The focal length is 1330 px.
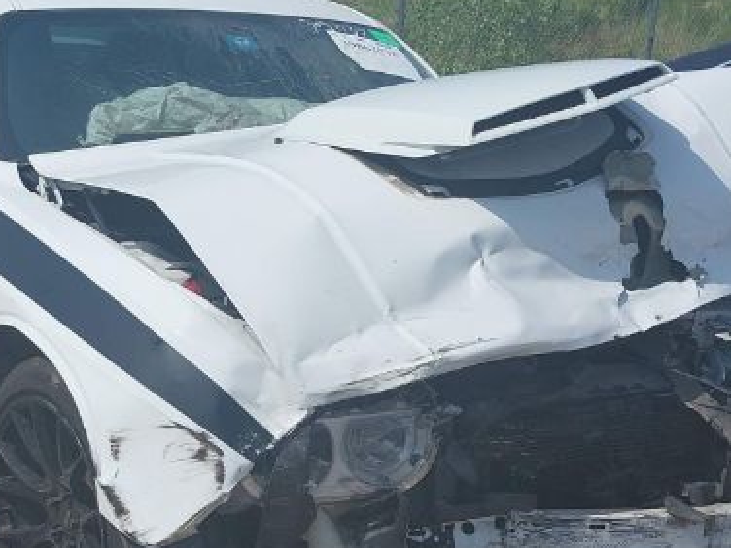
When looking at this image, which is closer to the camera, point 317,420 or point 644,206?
point 317,420

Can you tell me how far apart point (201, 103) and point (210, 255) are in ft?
4.58

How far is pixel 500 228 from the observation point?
10.6 feet

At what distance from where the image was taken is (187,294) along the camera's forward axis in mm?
2984

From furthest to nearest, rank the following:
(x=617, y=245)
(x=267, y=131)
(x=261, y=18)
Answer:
1. (x=261, y=18)
2. (x=267, y=131)
3. (x=617, y=245)

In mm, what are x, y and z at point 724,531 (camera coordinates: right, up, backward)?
(863, -624, -3266)

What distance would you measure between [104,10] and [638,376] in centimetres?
219

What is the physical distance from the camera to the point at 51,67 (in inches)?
166

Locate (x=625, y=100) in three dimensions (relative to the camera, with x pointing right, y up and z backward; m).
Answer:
(0.66, 0.44, -3.54)

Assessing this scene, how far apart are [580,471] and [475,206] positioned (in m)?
0.69

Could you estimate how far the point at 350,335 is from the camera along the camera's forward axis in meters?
2.88

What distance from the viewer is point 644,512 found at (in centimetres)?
321

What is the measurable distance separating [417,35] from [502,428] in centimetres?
1037

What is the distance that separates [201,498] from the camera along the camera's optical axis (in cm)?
272

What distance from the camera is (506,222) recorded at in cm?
327

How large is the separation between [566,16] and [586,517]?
11421 mm

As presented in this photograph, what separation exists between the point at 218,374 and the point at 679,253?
134 cm

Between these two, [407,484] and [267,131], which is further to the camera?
[267,131]

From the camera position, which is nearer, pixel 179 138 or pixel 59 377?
pixel 59 377

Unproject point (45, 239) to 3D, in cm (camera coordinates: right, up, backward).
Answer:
(-82, 9, -337)

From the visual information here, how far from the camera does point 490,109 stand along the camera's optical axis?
3.33 m

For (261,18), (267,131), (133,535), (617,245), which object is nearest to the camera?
(133,535)

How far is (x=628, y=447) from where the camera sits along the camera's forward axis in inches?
131
